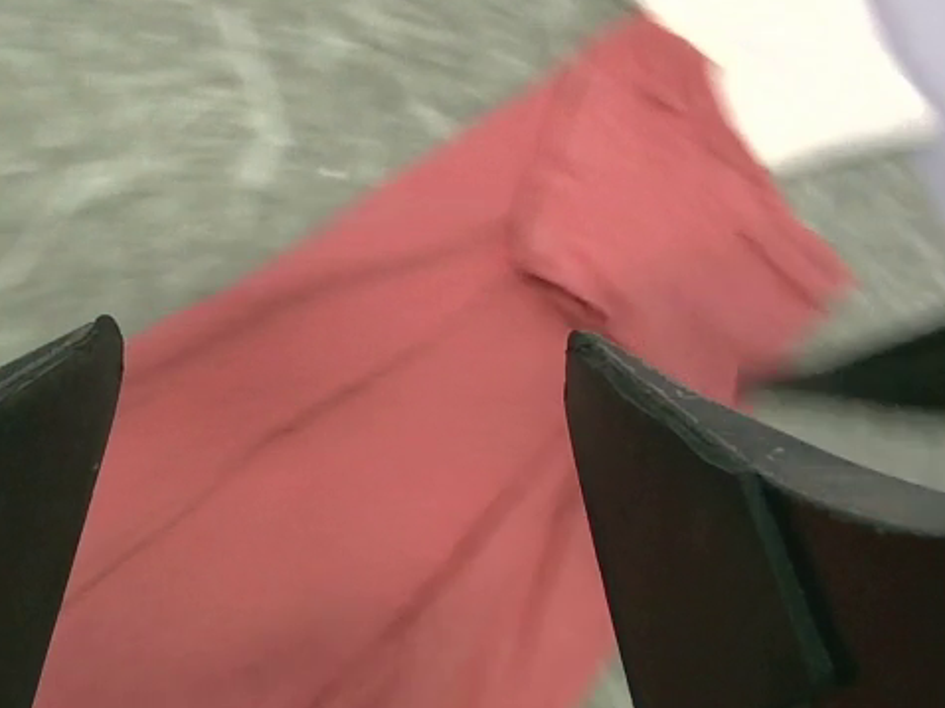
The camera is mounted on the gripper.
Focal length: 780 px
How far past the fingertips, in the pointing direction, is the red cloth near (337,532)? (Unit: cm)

5.9cm

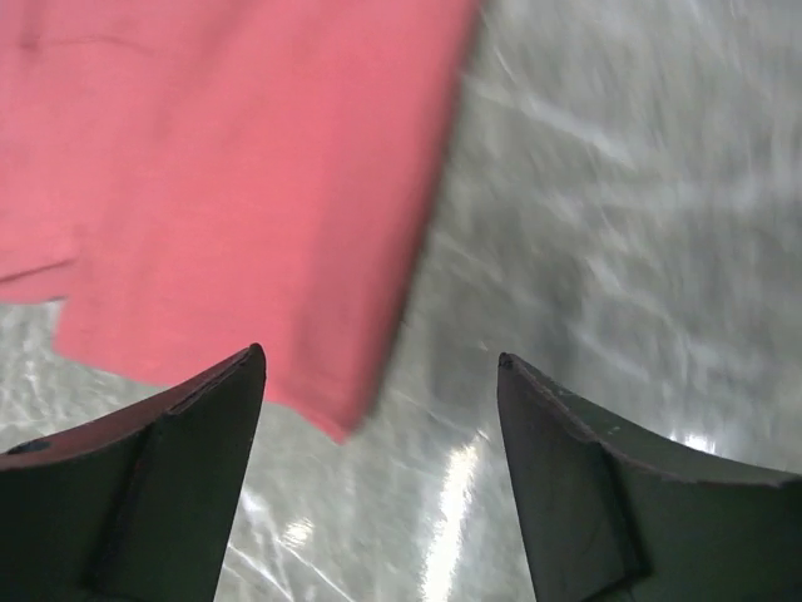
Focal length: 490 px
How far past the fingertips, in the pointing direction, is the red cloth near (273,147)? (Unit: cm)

16.9cm

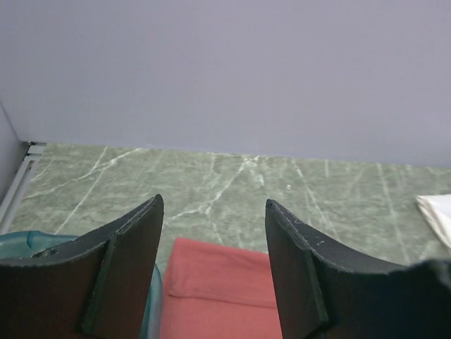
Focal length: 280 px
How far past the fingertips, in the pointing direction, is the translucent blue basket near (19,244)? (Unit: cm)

6.2cm

